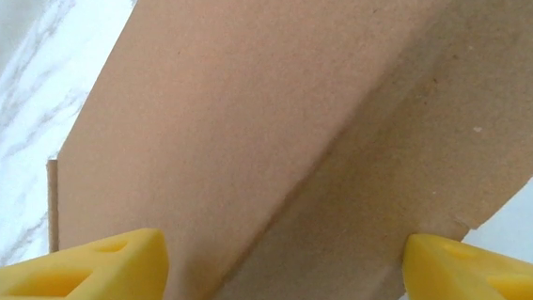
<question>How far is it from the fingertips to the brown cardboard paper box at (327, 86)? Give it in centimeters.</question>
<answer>4.5 cm</answer>
